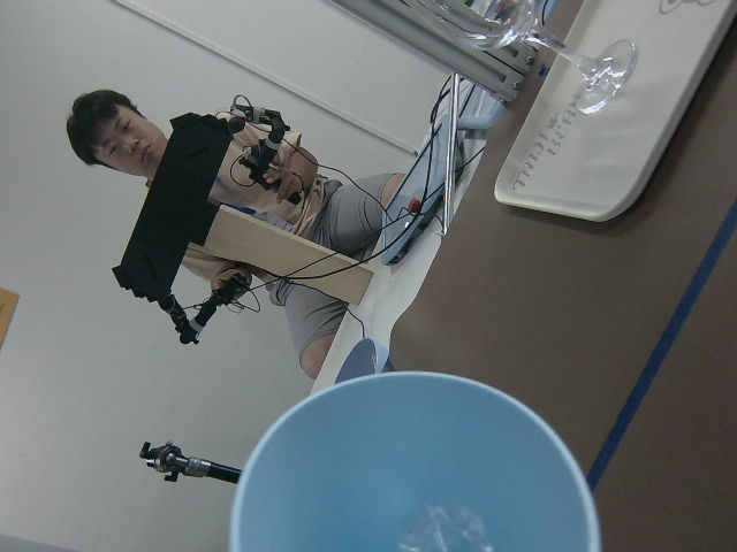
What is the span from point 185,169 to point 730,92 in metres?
1.044

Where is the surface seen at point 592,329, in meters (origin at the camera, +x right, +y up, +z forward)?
(0.157, -0.036, 0.377)

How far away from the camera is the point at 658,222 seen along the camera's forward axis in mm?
358

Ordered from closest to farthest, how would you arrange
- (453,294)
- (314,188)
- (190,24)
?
(453,294)
(314,188)
(190,24)

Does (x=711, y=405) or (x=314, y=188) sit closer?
(x=711, y=405)

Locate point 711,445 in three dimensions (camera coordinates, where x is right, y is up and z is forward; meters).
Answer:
(0.171, -0.084, 0.267)

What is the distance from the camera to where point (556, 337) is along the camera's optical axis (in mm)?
410

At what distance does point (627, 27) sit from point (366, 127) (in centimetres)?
210.5

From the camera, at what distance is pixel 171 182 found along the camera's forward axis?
1163 mm

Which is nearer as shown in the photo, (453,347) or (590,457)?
(590,457)

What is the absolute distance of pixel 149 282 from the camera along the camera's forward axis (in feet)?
3.956

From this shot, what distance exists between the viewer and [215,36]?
2.315 m

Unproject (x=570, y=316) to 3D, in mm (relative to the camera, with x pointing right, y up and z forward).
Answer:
(152, -29, 404)

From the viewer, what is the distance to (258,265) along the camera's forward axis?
1253 mm

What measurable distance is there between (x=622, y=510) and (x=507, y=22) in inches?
14.55

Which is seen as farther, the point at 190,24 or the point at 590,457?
the point at 190,24

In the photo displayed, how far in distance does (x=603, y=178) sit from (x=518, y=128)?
203 mm

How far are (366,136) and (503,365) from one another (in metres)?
2.213

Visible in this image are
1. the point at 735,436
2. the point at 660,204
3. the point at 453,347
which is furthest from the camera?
the point at 453,347

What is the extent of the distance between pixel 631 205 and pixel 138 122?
4.736 feet

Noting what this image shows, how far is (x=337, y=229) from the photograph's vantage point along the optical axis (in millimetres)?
1563

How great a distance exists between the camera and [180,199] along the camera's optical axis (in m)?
1.177

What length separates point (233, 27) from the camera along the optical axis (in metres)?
2.325
